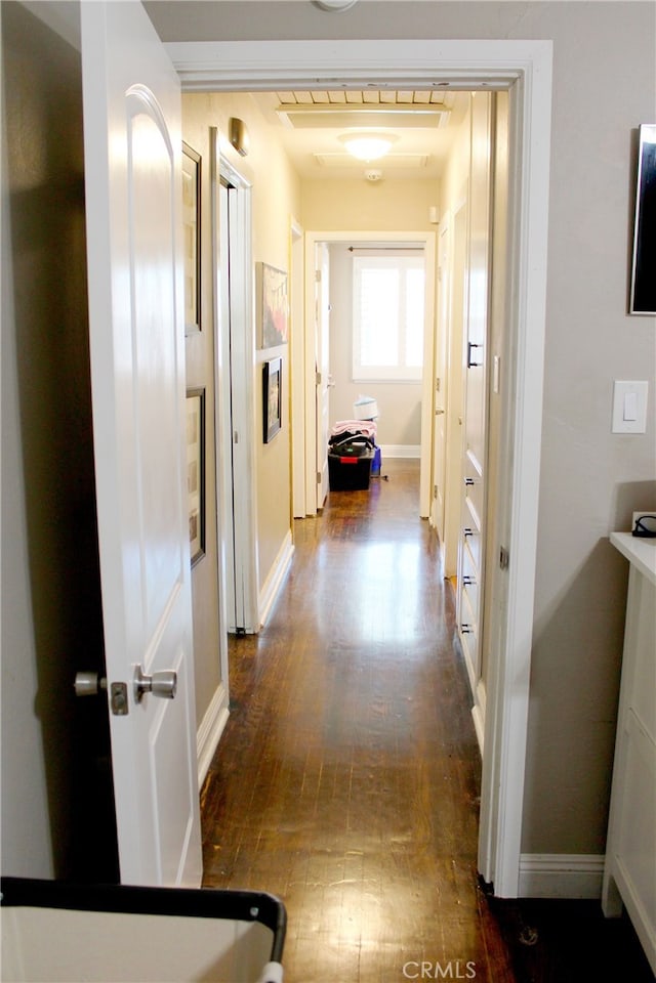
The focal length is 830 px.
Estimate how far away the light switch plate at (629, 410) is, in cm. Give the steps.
Opposite edges: (631, 380), (628, 434)
Actual size ≈ 12.5 cm
Size in pixels = √((631 − 628)² + (434 − 380)²) = 54 px
Distance from the camera = focal length × actual size ÷ size in pixels = 830 × 12.5 ÷ 54 = 192.1 cm
